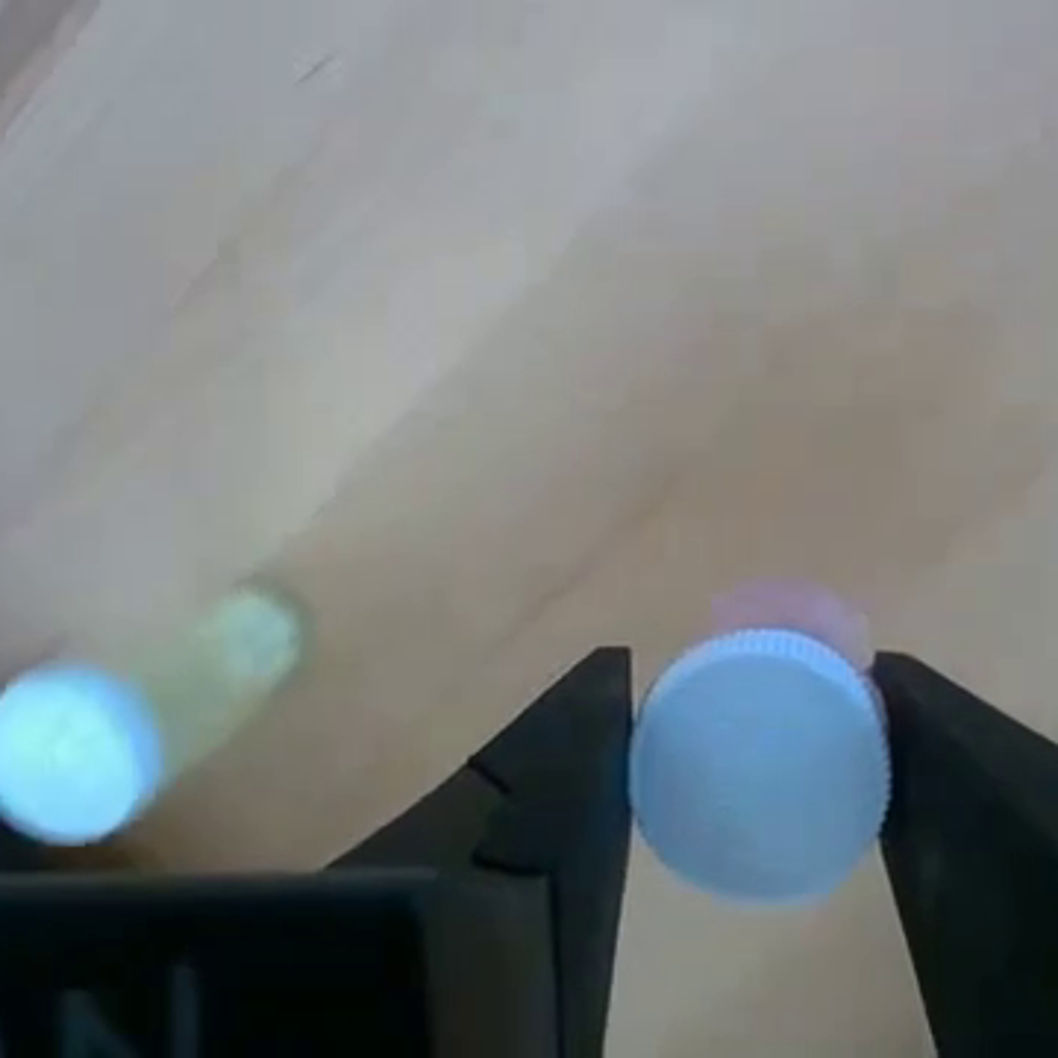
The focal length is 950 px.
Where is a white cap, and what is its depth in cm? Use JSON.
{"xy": [759, 745], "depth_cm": 9.6}
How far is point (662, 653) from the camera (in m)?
0.20
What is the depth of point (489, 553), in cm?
19.9
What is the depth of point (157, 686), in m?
0.16
